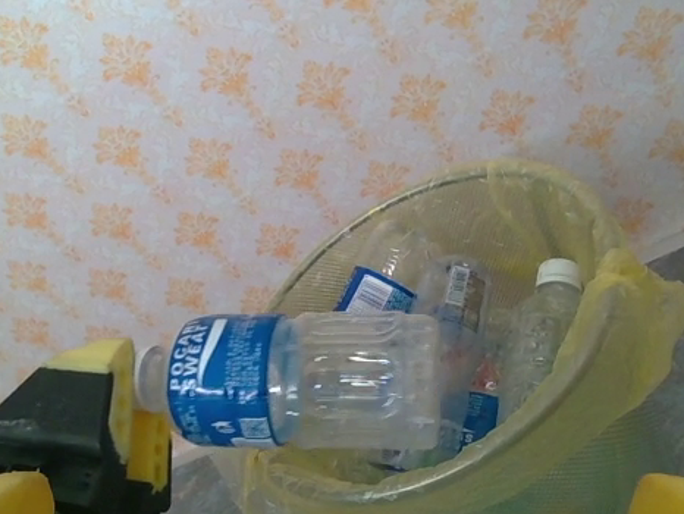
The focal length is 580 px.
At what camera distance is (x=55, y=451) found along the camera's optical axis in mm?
227

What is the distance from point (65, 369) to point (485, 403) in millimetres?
268

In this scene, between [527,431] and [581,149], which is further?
[581,149]

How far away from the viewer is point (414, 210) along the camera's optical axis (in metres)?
0.46

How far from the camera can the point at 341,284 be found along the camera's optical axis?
0.48 meters

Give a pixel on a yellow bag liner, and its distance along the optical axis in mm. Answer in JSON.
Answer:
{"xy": [643, 306], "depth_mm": 282}

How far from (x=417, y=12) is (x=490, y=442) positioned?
413mm

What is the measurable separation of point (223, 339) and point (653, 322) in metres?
0.22

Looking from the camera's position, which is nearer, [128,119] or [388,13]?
[388,13]

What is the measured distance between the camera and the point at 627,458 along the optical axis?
1.090 feet

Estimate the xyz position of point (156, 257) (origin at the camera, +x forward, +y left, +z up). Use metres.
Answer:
(0.683, 0.221, -0.001)

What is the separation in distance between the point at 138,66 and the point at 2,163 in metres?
0.19

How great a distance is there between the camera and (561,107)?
586 millimetres

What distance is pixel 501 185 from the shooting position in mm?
411

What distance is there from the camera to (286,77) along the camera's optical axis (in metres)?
0.56

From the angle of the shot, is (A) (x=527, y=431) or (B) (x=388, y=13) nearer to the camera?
(A) (x=527, y=431)

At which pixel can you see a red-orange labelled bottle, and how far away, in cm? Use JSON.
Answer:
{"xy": [488, 376], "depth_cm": 40.1}

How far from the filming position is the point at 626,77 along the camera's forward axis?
1.868 ft

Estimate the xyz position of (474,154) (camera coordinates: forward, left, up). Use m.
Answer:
(0.615, -0.141, 0.107)
